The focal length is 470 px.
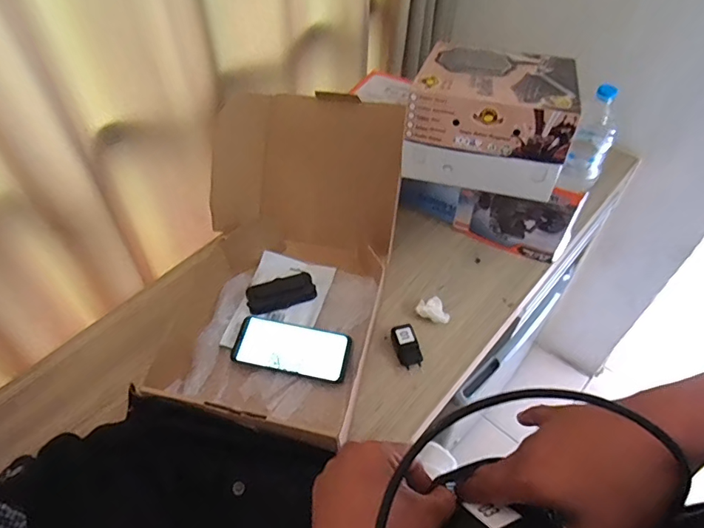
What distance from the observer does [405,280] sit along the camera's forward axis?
2.563 feet

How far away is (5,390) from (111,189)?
34.2cm

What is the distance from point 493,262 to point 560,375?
2.611ft

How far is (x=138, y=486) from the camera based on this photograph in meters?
0.540

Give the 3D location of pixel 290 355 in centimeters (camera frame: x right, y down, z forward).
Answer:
(-9.1, 13.4, 69.0)

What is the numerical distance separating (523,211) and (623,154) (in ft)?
1.322

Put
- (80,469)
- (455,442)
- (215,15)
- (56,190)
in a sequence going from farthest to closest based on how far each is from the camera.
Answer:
1. (455,442)
2. (215,15)
3. (56,190)
4. (80,469)

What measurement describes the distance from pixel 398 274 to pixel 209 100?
426 mm

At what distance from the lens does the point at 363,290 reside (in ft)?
2.470

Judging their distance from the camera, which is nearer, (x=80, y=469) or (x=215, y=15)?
(x=80, y=469)

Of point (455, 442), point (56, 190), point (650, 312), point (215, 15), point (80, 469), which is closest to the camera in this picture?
point (80, 469)

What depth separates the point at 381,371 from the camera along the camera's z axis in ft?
2.278

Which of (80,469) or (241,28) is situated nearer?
(80,469)

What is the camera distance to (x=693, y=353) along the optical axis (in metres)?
1.923

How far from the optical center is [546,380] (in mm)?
1410

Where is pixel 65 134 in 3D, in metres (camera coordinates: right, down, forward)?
(-0.364, -0.164, 0.597)

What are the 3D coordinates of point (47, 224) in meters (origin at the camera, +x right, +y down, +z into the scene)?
(-0.434, -0.056, 0.671)

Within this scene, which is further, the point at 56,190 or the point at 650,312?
the point at 650,312

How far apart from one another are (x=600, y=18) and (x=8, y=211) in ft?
3.048

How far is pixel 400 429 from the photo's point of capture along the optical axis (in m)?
0.658

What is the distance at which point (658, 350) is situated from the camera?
6.509 feet

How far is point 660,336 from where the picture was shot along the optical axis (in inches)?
76.86

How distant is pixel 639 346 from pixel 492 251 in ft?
5.284
